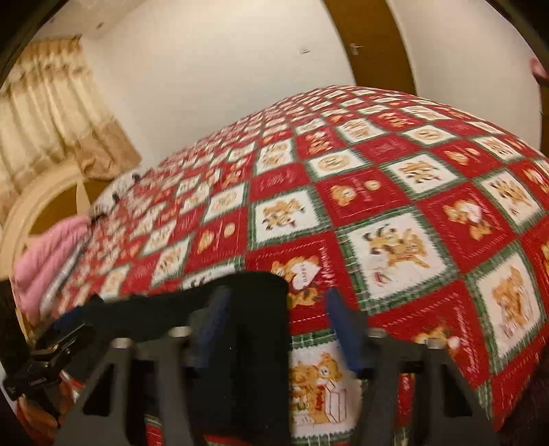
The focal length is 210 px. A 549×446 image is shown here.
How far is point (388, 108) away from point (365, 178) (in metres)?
0.371

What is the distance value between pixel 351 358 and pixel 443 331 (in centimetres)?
9.7

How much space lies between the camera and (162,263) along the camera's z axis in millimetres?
301

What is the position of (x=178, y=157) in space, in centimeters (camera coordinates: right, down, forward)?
(-56.2, -44.8, 105.8)

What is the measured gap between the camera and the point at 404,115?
35.9 centimetres

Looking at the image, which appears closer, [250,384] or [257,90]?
[250,384]

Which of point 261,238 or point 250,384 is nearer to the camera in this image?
point 250,384

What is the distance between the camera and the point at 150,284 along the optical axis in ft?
0.893

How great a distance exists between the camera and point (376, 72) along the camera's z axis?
1627 mm

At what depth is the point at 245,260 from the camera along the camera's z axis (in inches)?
8.65

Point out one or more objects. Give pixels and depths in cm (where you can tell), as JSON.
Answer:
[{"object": "pants", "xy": [247, 325], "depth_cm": 14.1}, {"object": "pink garment", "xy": [47, 260]}, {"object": "quilt", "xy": [394, 205], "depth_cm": 19.8}]

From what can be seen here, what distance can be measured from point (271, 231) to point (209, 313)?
161 mm

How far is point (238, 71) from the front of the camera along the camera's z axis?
1.621 meters

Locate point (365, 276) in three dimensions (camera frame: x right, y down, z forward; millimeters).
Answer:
(73, 33, 160)

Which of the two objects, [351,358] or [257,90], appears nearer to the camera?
[351,358]

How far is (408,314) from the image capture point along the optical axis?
0.407 ft

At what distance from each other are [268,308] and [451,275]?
151 millimetres

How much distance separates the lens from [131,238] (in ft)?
1.470
